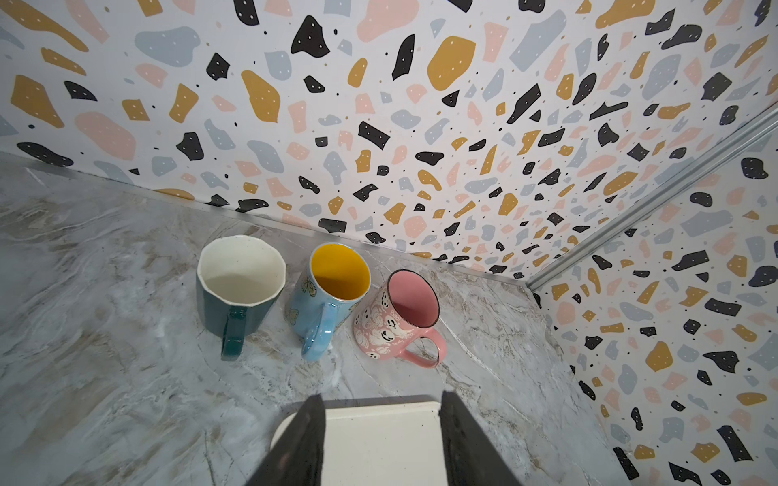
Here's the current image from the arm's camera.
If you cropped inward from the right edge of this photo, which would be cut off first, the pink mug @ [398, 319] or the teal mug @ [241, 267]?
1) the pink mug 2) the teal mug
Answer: 1
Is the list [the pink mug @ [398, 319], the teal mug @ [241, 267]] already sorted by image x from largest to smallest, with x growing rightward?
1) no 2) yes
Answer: 2
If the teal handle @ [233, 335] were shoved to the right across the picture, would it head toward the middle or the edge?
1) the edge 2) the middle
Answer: 2
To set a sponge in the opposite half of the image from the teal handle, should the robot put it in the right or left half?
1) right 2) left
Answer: 1
